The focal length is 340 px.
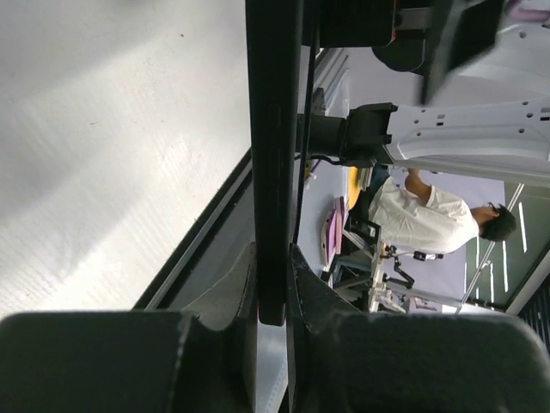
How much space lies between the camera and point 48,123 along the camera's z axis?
0.18 metres

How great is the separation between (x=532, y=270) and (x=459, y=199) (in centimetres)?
286.9

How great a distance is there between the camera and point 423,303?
4097 mm

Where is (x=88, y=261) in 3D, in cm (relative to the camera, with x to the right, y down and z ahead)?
(-12.4, 3.3, 22.0)

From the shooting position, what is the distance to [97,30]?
195 millimetres

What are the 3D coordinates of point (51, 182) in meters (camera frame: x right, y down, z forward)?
(-0.127, -0.016, 0.188)

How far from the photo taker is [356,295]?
12.657 feet

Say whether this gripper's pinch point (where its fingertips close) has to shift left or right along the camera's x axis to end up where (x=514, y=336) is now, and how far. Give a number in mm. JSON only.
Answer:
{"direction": "right", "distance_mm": 24}

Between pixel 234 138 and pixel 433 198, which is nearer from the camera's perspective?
pixel 234 138

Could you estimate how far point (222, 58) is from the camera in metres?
0.31

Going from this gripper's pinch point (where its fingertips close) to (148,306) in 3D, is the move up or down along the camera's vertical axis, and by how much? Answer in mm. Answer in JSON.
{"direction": "down", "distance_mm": 63}

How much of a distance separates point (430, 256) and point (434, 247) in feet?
7.08

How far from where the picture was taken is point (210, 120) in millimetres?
317

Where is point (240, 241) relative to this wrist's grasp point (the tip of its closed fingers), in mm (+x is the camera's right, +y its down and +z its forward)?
(-44, 19, 267)

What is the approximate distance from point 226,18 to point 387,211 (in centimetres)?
191.5

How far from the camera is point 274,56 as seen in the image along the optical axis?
7.4 cm

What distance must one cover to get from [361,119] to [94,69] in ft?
1.22

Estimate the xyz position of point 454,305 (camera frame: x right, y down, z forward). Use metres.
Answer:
(2.117, 1.112, 4.003)

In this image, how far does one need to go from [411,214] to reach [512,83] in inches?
71.43

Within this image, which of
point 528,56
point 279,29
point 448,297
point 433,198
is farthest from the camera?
point 448,297

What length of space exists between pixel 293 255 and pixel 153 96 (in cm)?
18.4

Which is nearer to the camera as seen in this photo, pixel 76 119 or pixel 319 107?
pixel 76 119

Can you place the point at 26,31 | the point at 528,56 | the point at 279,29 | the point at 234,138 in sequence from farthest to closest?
the point at 234,138 > the point at 528,56 > the point at 26,31 > the point at 279,29

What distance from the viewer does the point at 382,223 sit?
2.12 meters

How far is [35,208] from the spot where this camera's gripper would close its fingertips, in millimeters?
135

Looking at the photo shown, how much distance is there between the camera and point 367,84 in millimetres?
772
